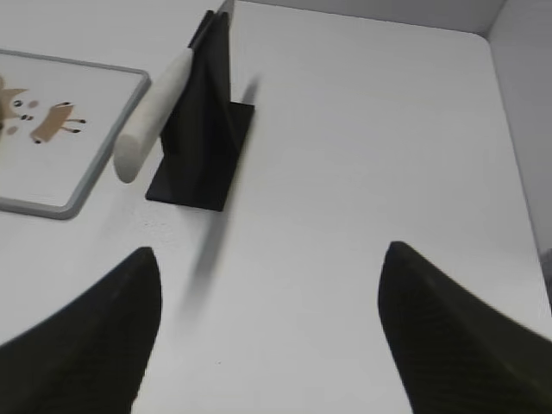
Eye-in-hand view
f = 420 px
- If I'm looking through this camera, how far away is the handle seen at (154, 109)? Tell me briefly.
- 28.8 cm.
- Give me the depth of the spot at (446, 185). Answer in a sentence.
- The spot at (446, 185) sits about 44.8 cm away.
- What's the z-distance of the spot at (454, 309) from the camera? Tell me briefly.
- Around 8.4 cm.
